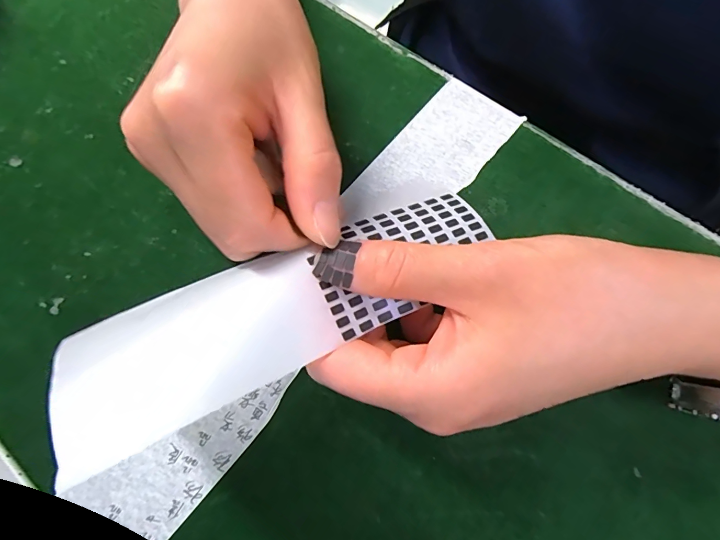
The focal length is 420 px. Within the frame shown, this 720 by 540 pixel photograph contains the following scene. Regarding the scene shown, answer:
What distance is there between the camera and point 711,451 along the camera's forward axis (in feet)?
0.575

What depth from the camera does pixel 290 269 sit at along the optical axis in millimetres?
150

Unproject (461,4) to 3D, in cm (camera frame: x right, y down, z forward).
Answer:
(6.4, -16.7, 26.1)

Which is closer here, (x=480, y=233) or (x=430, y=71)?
(x=480, y=233)

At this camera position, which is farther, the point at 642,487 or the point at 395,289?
the point at 642,487

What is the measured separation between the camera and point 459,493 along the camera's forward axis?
0.581ft

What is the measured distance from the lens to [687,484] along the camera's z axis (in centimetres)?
17.4

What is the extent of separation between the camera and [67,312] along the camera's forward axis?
0.209 metres

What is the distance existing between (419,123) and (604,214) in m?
0.110

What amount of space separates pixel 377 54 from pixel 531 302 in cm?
20.0

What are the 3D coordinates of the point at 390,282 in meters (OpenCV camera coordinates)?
(0.010, 0.004, 0.134)

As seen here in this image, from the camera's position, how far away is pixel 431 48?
1.051 feet

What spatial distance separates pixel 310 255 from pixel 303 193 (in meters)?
0.023

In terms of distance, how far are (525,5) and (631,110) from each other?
0.274 feet

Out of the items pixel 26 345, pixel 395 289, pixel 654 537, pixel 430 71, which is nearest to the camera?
pixel 395 289

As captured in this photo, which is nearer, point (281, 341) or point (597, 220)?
point (281, 341)

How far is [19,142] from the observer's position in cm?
24.6

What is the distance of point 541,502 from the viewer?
17.3cm

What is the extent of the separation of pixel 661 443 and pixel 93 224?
0.294 metres

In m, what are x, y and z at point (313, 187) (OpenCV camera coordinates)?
(-0.016, -0.028, 0.141)

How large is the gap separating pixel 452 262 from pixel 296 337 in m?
0.056

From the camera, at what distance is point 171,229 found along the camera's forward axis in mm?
223

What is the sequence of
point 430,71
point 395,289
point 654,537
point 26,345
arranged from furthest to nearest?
point 430,71
point 26,345
point 654,537
point 395,289
